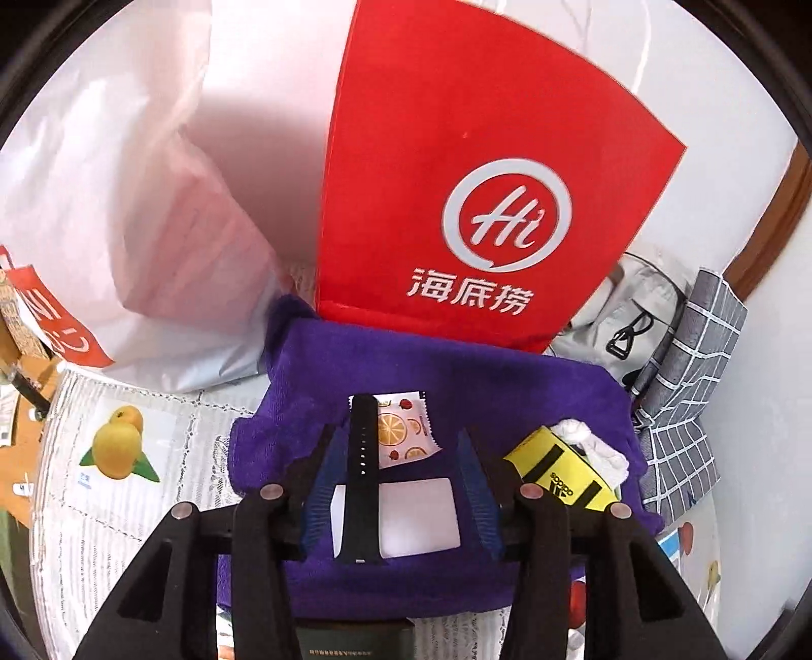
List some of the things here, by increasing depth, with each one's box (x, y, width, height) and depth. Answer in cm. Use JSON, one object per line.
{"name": "red paper bag", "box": [317, 0, 367, 351], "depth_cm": 15.1}
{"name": "black watch strap", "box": [337, 394, 46, 170], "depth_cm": 15.6}
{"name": "yellow adidas box", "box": [505, 427, 113, 84], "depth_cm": 22.7}
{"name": "purple towel", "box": [229, 296, 433, 324], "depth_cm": 23.0}
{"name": "pink snack packet", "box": [374, 391, 67, 78], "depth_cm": 23.4}

